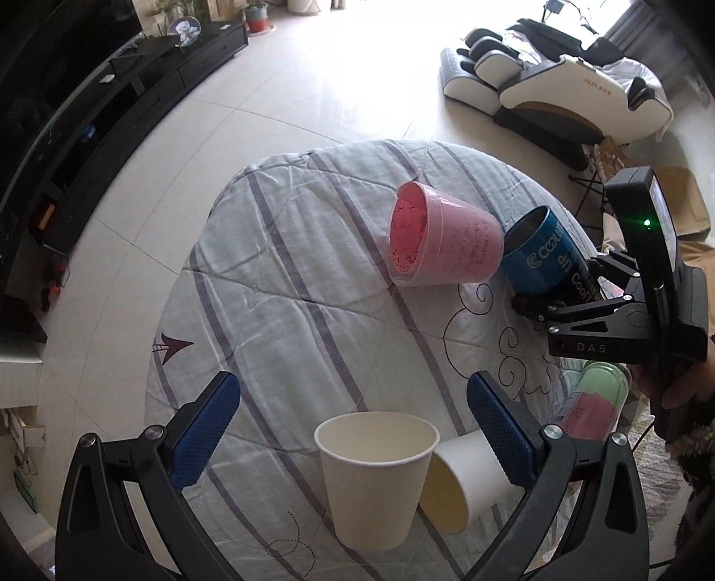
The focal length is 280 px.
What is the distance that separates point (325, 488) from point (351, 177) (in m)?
0.246

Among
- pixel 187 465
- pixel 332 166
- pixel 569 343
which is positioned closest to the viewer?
pixel 187 465

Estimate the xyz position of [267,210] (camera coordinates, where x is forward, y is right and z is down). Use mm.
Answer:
(199, -65, -64)

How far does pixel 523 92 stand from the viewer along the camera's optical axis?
0.906 meters

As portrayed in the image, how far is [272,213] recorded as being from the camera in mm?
199

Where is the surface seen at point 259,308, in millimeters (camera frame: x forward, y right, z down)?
(186, -64, 10)

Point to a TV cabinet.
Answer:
[98, 116]

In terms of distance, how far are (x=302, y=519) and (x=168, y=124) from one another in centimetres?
155.8

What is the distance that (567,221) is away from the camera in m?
0.247

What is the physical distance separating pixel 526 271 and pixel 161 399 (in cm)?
28.7

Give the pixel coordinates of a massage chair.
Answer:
(559, 85)

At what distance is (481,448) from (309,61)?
5.755ft

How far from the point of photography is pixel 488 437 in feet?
0.279

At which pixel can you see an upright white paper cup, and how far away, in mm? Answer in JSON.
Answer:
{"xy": [376, 474], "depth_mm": 115}

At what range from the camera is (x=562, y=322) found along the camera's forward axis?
5.68 inches

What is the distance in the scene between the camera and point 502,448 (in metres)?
0.072

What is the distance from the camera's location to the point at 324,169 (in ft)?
0.697

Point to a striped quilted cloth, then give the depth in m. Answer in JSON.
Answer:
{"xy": [277, 277], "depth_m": 0.191}

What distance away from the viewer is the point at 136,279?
82.7cm

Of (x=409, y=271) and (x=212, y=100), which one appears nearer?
(x=409, y=271)

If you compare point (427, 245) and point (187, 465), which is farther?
point (427, 245)

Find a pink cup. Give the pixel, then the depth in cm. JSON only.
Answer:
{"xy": [436, 244], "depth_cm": 14.9}
